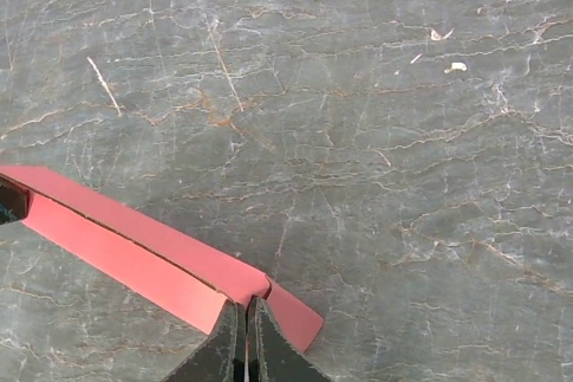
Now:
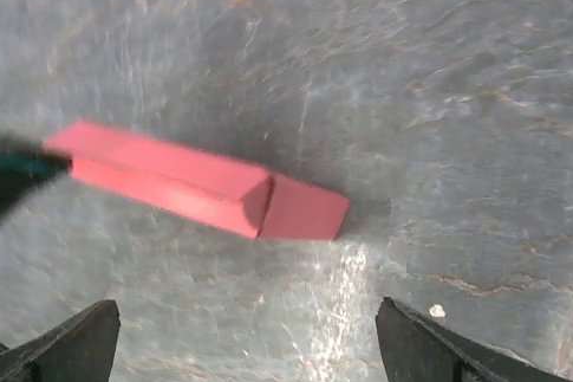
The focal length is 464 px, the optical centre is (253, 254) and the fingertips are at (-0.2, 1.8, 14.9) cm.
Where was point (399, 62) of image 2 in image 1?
[386, 201]
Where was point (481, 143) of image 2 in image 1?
[471, 289]
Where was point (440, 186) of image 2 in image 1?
[429, 328]
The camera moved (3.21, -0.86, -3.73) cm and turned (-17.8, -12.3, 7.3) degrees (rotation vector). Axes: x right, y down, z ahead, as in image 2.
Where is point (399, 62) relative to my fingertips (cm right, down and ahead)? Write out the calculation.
Match in image 1: (386, 201)
Lens distortion: small
Corrected for the turn = (386, 201) rotated by (17.8, 12.3, -7.3) degrees = (504, 3)
Disparity in x = 504 - 399 = 105 px
Pixels from centre = 504 - 253 = 251 px
Depth = (focal length * move right - pixels from centre * move ahead) / disparity = (464 * 3.21 - 251 * (-3.73)) / 105 = (1489.44 - (-936.23)) / 105 = 2425.67 / 105 = 23.1 cm
Right of the camera ~ 7.4 cm
Down from the camera ~ -9.7 cm
Offset = (right, down, depth) - fingertips = (7.4, -9.7, 23.1) - (-0.2, 1.8, 14.9) = (7.6, -11.5, 8.2) cm
Between the fingers? no
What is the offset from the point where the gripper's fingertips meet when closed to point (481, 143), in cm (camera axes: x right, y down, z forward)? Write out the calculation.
Match in image 1: (471, 289)
Lens distortion: small
Corrected for the turn = (471, 289) rotated by (17.8, 12.3, -7.3) degrees = (614, 96)
Disparity in x = 614 - 481 = 133 px
Pixels from centre = 614 - 253 = 361 px
Depth = (focal length * move right - pixels from centre * move ahead) / disparity = (464 * 3.21 - 361 * (-3.73)) / 133 = (1489.44 - (-1346.53)) / 133 = 2835.97 / 133 = 21.3 cm
Right of the camera = (x - centre x) * depth / focal length = (481 - 253) * 21.3 / 464 = 10.5 cm
Down from the camera = (y - centre y) * depth / focal length = (143 - 254) * 21.3 / 464 = -5.1 cm
Offset = (right, down, depth) - fingertips = (10.5, -5.1, 21.3) - (-0.2, 1.8, 14.9) = (10.7, -6.9, 6.4) cm
Between the fingers? no
